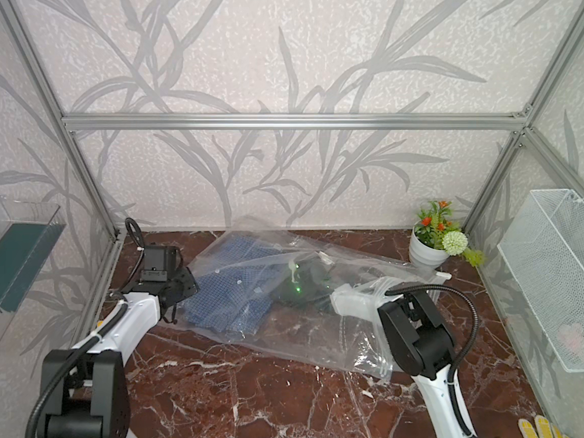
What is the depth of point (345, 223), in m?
1.260
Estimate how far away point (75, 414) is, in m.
0.457
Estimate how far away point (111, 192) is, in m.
1.150
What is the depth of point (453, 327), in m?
1.005
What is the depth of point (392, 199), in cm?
118.9
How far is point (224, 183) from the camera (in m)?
1.136
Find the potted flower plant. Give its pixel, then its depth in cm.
(434, 238), 103.1 cm
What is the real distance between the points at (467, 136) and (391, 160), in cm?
20.4
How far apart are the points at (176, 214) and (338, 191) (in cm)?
52.8
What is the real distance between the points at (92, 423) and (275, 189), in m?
0.851
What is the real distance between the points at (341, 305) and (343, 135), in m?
0.502
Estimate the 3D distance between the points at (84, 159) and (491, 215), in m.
1.216
